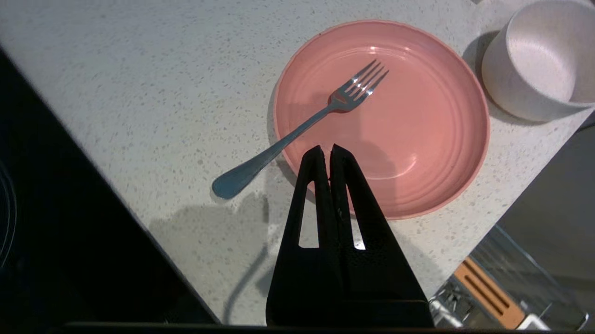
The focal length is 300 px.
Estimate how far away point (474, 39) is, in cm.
31.6
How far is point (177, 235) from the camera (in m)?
0.268
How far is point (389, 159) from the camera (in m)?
0.278
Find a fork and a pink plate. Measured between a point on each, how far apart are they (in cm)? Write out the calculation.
Fork: pixel (298, 132), depth ≈ 27.3 cm
Pink plate: pixel (418, 125), depth ≈ 28.5 cm
Difference across the image ≈ 11.5 cm
Depth difference = 28.5 - 27.3 = 1.2 cm
Total distance = √(difference across the image² + depth difference²) = √(11.5² + 1.2²) = 11.6 cm
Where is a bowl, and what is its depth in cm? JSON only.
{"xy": [539, 60], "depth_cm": 30.2}
